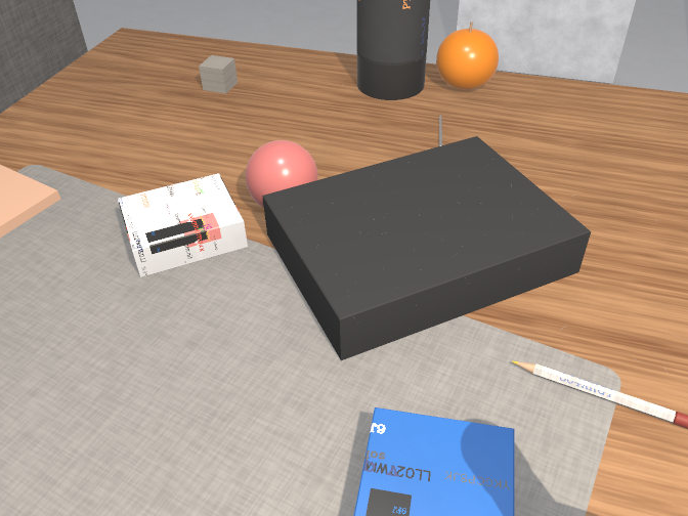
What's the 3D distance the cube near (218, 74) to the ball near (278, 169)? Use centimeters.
Roughly 25.0 cm

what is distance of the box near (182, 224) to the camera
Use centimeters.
Roughly 50.3 cm

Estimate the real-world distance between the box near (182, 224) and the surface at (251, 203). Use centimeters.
Roughly 8.3 cm

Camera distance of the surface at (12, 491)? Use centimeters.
Roughly 36.8 cm

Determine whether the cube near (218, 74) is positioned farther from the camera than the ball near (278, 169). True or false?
True

